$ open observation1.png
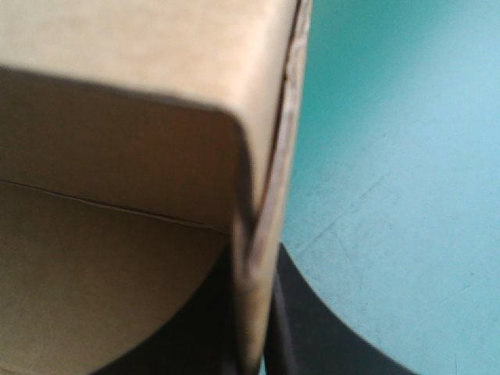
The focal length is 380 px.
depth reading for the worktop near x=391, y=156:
283 millimeters
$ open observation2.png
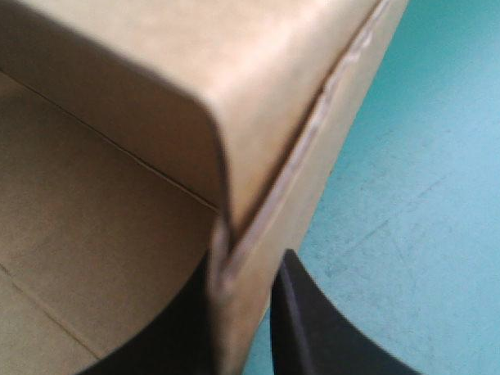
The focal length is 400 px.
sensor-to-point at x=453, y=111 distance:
292 millimeters
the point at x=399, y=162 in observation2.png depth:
271 millimeters
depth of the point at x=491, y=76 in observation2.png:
309 millimeters
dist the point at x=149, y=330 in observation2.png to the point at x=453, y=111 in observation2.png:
283 millimeters
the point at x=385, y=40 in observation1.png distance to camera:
350 millimeters
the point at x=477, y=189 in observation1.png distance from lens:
272 millimeters
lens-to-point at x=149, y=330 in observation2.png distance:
77 millimeters
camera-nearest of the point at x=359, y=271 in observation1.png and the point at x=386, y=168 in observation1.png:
the point at x=359, y=271 in observation1.png
